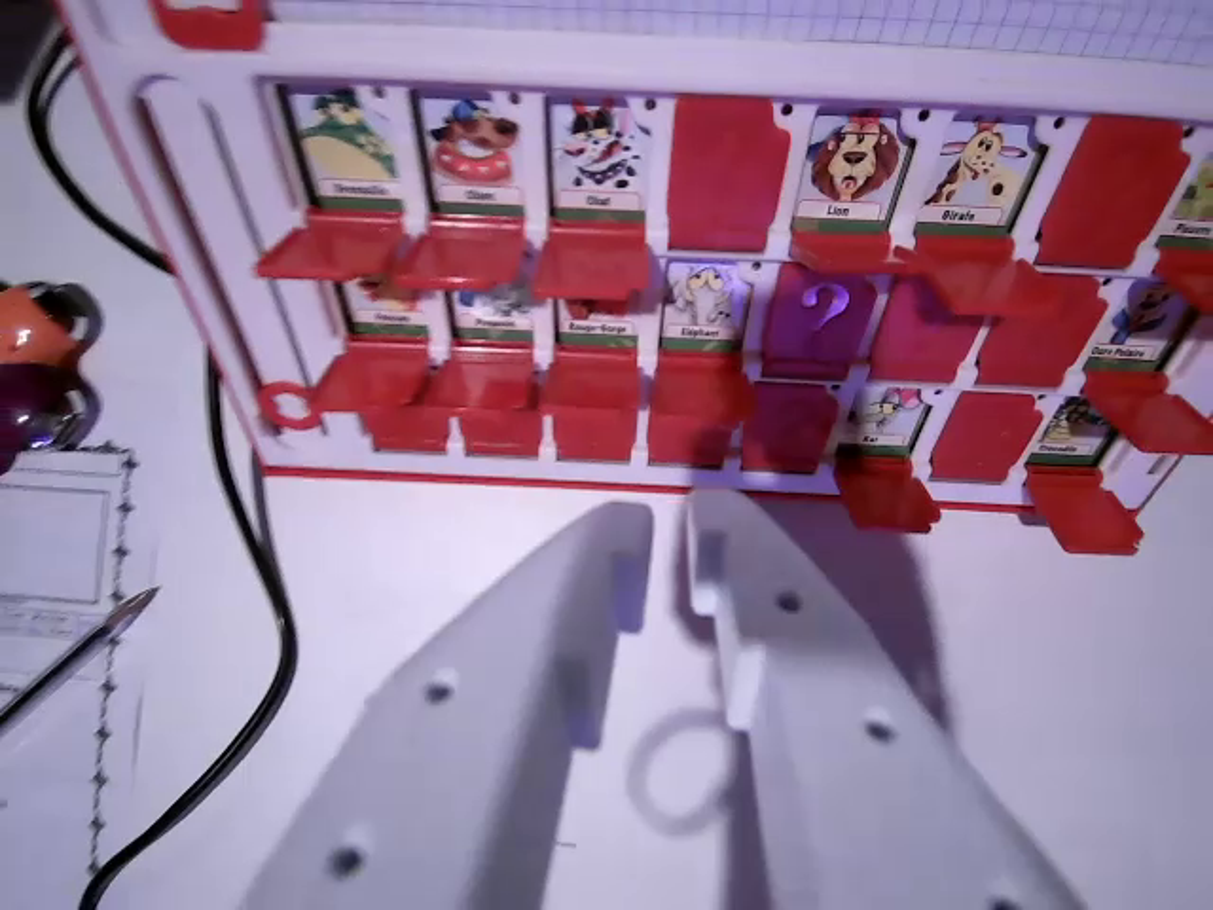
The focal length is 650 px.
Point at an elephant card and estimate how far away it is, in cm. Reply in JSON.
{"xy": [702, 302], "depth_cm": 19.0}
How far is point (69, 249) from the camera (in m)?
0.247
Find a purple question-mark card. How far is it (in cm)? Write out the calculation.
Pixel: (819, 311)
Edge pixels: (763, 318), (866, 335)
Size in the image = sqrt((866 - 763)^2 + (335 - 318)^2) = 104 px
Actual size ≈ 3.0 cm
Distance = focal length * actual size / size in the image = 650 * 3.0 / 104 = 18.8 cm
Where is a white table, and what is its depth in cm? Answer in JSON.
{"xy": [436, 550], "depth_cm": 23.9}
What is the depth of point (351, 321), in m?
0.199
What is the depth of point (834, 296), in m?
0.181
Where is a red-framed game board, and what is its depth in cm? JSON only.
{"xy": [190, 230], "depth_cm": 17.4}
